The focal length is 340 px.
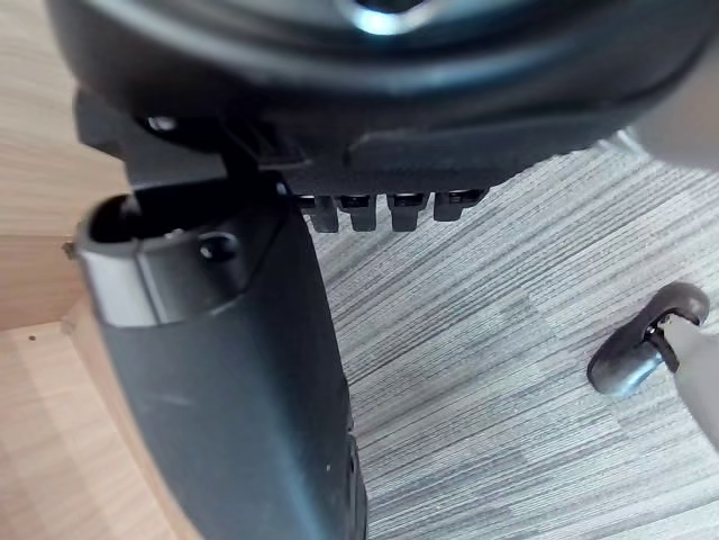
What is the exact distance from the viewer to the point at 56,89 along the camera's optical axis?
0.438 meters

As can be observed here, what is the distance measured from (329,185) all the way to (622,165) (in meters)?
0.579

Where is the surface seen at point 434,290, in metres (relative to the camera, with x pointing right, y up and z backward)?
(0.121, -0.029, -0.598)

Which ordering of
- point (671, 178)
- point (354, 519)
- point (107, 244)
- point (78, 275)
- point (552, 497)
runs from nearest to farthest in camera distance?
point (107, 244) → point (354, 519) → point (671, 178) → point (552, 497) → point (78, 275)

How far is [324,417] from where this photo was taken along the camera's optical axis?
70 mm

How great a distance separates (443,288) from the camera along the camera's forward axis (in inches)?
23.28

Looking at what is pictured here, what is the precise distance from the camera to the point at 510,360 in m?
0.561

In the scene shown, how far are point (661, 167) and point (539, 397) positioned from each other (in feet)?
1.258

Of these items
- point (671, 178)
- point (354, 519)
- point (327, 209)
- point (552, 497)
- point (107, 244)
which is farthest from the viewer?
point (552, 497)

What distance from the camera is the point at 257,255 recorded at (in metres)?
0.054

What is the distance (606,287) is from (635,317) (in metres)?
0.058

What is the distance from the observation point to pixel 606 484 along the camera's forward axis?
0.524 m

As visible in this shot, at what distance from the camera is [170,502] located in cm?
74.3

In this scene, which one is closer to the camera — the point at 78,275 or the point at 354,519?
the point at 354,519

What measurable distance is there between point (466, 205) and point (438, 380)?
0.548 meters

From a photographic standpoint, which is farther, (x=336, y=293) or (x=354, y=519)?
(x=336, y=293)

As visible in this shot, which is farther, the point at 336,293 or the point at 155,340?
the point at 336,293

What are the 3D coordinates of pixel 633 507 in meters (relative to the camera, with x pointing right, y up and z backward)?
(0.414, -0.361, -0.512)

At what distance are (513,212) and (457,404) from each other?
0.343 metres

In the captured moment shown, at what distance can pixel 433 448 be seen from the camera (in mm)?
620

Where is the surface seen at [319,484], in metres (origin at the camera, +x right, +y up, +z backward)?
(-0.009, -0.043, -0.069)

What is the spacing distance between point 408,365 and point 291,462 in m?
0.584

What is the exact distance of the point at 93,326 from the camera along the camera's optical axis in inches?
30.03
